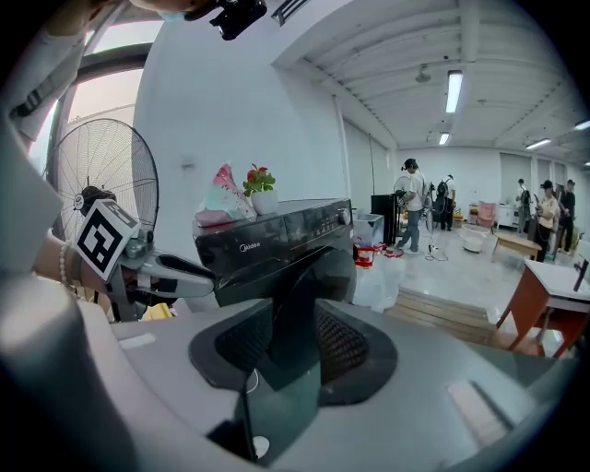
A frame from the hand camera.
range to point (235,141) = 91.1 centimeters
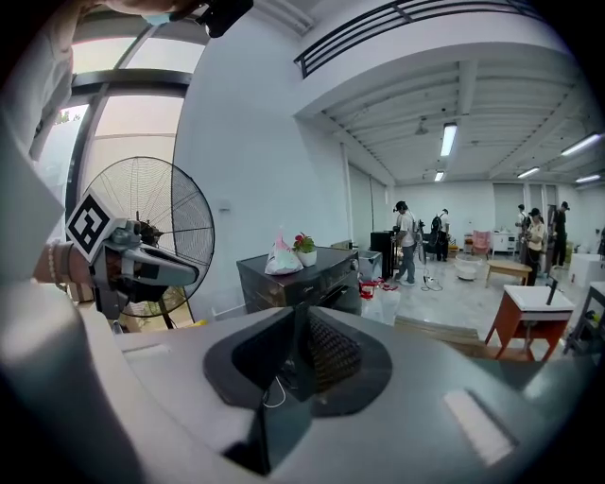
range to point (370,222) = 345.3 centimeters
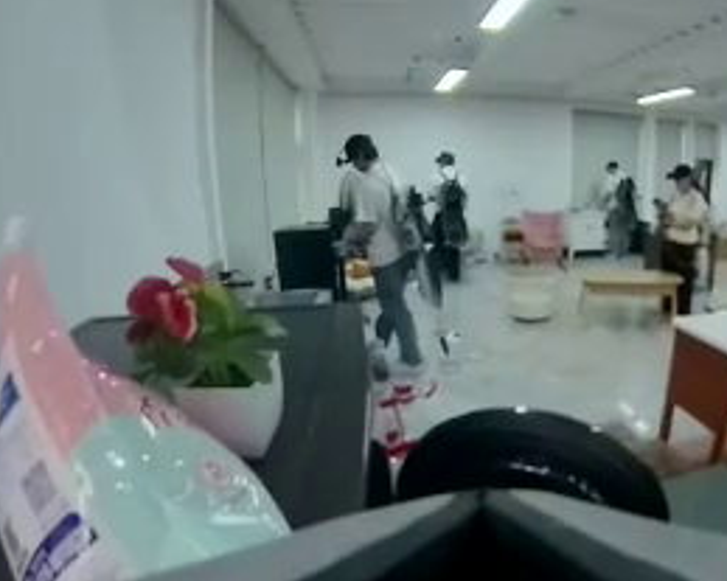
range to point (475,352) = 299.4 centimeters
